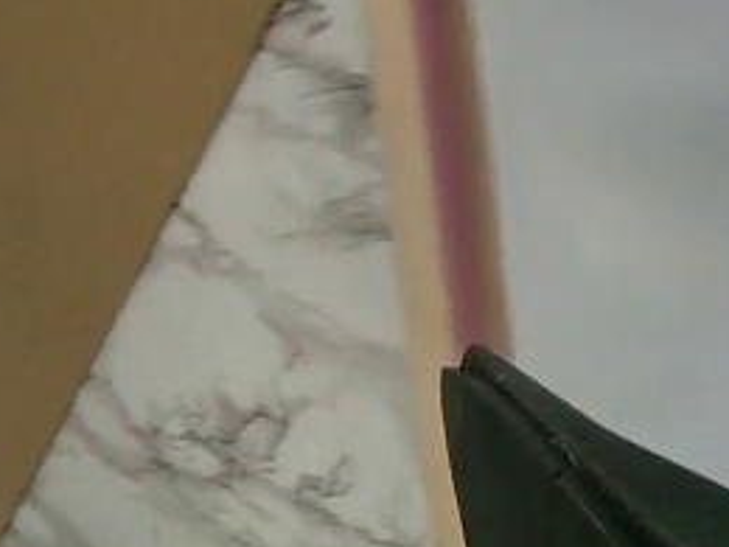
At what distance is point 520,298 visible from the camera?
0.903 feet

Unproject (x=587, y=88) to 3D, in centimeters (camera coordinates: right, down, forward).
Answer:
(4.7, -4.0, 24.2)

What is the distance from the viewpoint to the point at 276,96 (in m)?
0.302

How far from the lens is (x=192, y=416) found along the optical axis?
0.386 metres

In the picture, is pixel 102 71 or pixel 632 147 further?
pixel 102 71

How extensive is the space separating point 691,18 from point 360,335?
0.436 feet

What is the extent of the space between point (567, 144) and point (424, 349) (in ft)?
0.208

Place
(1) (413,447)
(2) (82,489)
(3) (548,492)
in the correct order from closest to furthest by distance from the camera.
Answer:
(3) (548,492)
(1) (413,447)
(2) (82,489)

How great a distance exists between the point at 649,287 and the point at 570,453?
0.508 ft

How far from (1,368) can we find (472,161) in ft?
0.940

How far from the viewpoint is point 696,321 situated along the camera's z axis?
0.247 meters

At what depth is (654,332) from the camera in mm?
256

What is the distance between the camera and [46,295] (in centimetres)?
42.0

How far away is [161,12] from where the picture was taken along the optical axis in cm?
31.8

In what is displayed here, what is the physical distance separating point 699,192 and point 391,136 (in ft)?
0.222

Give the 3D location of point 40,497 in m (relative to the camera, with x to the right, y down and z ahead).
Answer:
(-0.147, 0.102, 0.489)

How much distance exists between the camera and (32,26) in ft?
1.188

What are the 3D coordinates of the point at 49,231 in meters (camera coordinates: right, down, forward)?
(-0.119, -0.016, 0.403)

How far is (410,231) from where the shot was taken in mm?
262

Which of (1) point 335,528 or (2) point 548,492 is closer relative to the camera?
(2) point 548,492

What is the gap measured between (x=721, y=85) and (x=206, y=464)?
9.27 inches

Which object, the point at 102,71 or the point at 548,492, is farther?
the point at 102,71

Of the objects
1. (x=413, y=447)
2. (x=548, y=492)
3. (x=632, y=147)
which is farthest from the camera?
(x=413, y=447)
